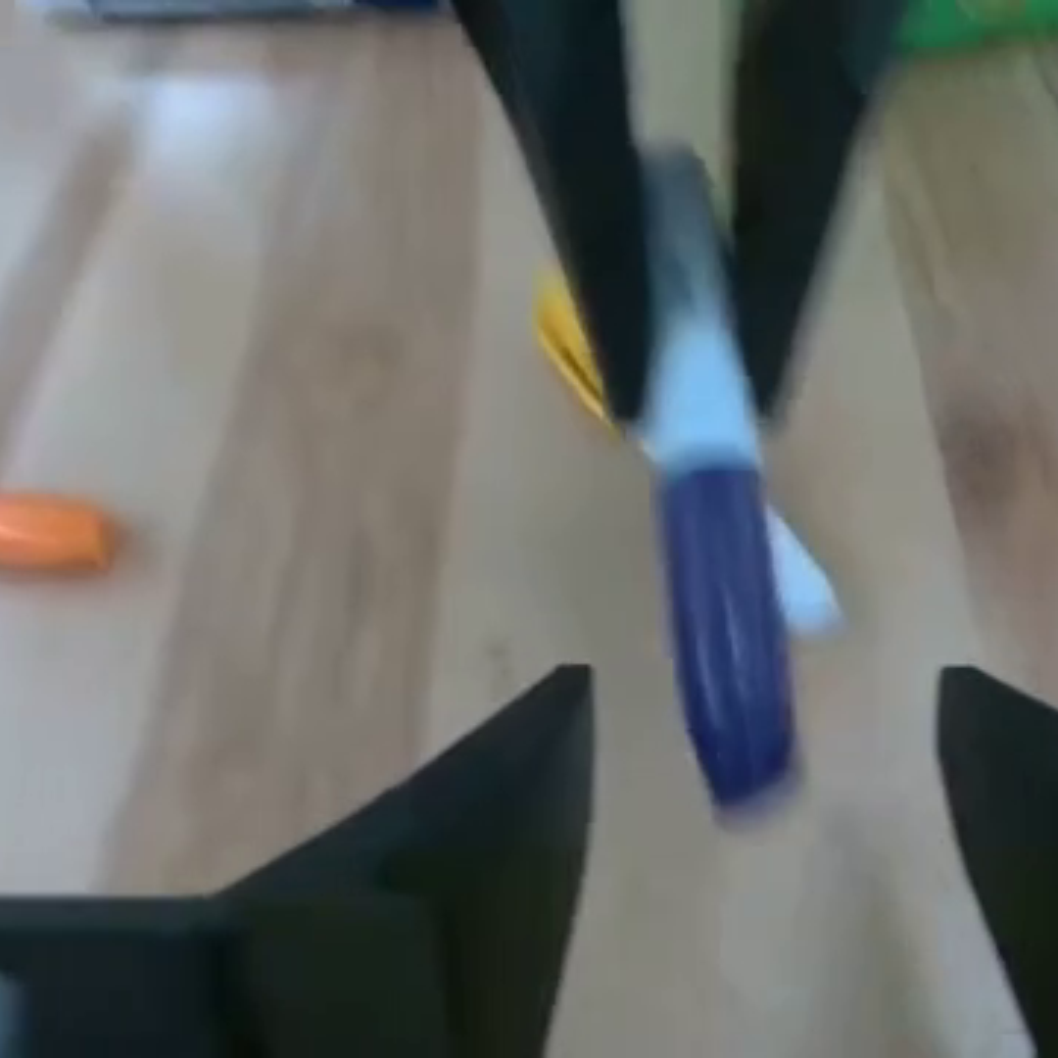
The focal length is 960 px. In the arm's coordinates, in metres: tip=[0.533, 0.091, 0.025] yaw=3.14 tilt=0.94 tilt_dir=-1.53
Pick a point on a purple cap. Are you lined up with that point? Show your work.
Purple cap: pixel (727, 633)
Where the gripper would land if lowered vertically: (767, 694)
Gap right in the picture ≈ -0.005 m
Gap up in the picture ≈ -0.001 m
Picture right, in the arm's axes = (cos(yaw), sin(yaw)) = (cos(3.14), sin(3.14)) = (-1.000, 0.002)
Picture up, in the arm's axes = (-sin(yaw), cos(yaw)) = (-0.002, -1.000)
Move = gap right × picture right + gap up × picture up = -0.005 × (-1.000, 0.002) + (-0.001) × (-0.002, -1.000) = (0.005, 0.001) m
Goal = tip + move = (0.533, 0.091) + (0.005, 0.001) = (0.538, 0.092) m
Length of the move = √(0.005² + 0.001²) = 0.005 m
Lined up (within 0.02 m)? 0.005 < 0.02, so yes
